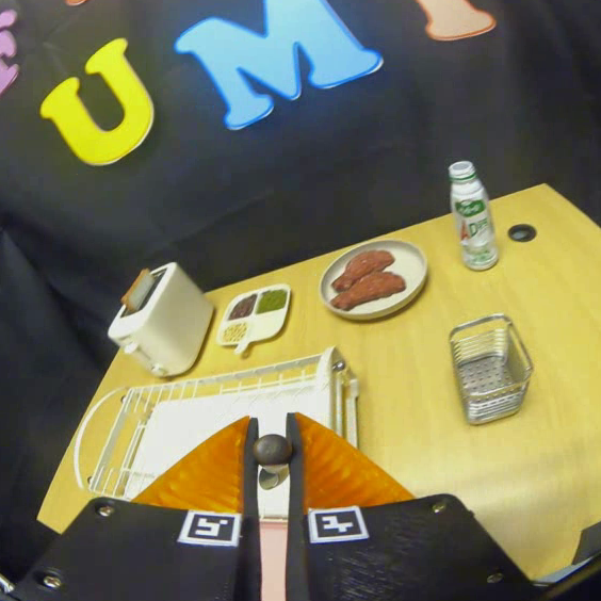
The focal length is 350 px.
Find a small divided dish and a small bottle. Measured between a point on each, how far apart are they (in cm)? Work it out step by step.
Small divided dish: at (255, 315), depth ≈ 70.1 cm
Small bottle: at (471, 216), depth ≈ 45.5 cm
Gap in the image plane ≈ 38.3 cm
Depth gap = 70.1 − 45.5 = 24.6 cm
Distance = √(gap in the image plane² + depth gap²) = √(38.3² + 24.6²) = 45.5 cm
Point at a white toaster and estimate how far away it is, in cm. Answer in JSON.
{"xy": [161, 319], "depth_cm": 63.4}
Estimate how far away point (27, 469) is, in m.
0.695
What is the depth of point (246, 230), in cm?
80.8
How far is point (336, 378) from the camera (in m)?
0.384
